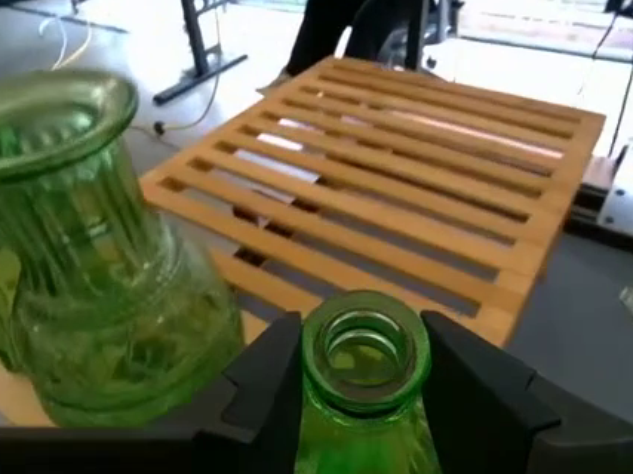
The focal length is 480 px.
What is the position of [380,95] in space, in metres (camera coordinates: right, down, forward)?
(0.053, -0.118, 0.403)

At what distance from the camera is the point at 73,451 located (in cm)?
3.5

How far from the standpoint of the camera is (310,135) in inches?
14.15

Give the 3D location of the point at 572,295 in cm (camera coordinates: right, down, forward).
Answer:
(23.9, 5.5, 44.6)

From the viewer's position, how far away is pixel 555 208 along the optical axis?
0.284 metres

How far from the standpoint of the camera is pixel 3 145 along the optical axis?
109 millimetres

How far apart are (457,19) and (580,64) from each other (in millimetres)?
1037

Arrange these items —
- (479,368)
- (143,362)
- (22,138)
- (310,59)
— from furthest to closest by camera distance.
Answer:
(310,59), (143,362), (22,138), (479,368)

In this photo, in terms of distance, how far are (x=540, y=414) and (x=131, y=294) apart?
10.7 cm

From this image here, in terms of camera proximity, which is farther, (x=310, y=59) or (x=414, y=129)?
(x=310, y=59)

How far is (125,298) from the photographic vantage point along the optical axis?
132 millimetres

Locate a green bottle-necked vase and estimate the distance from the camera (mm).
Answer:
[358, 399], 90 mm

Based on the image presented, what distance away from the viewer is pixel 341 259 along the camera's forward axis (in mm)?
277

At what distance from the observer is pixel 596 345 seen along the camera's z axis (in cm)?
40.2

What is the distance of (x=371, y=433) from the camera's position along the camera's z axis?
3.84 inches

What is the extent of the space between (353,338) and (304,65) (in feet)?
8.938

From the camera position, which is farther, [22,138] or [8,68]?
[8,68]

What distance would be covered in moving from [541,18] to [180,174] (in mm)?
3309
